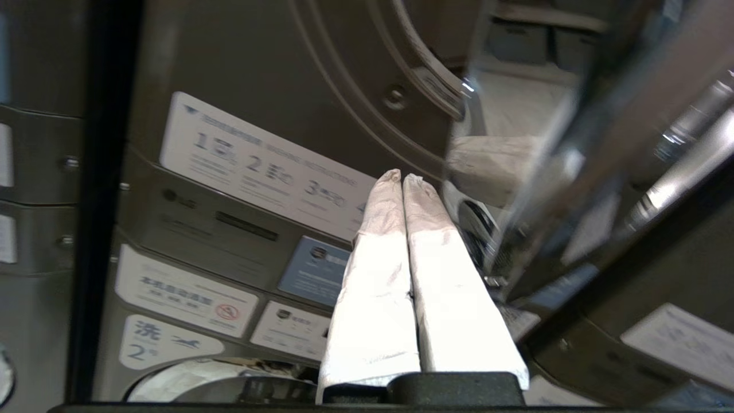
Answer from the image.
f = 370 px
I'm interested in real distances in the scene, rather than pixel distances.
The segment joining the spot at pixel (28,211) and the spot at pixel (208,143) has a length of 0.268 m.
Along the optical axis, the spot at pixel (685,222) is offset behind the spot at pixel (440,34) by 0.138 m.
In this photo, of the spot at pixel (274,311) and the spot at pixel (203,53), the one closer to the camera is the spot at pixel (203,53).
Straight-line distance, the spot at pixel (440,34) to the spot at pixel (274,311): 0.418 m.
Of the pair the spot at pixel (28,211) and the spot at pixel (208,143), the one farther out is the spot at pixel (28,211).
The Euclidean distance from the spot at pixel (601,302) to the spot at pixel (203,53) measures 0.643 m.
